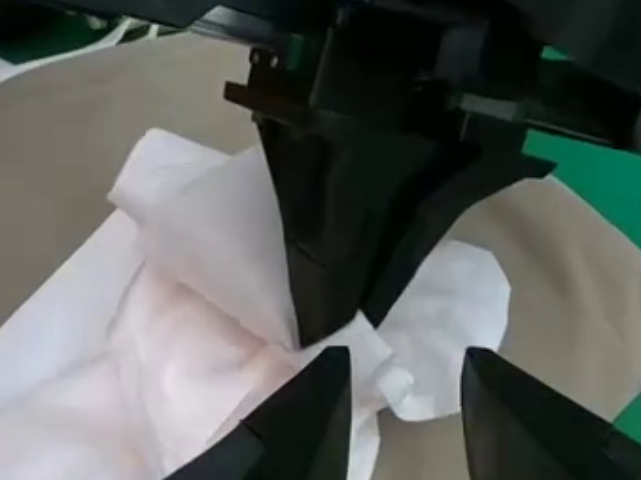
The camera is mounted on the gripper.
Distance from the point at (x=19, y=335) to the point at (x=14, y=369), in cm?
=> 1.2 centimetres
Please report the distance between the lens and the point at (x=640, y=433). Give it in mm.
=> 245 millimetres
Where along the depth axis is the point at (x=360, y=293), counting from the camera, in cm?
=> 15.7 centimetres
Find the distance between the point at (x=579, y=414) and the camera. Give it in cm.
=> 7.5 centimetres
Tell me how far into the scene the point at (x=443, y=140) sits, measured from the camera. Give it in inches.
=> 5.6 inches
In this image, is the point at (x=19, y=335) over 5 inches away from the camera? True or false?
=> true
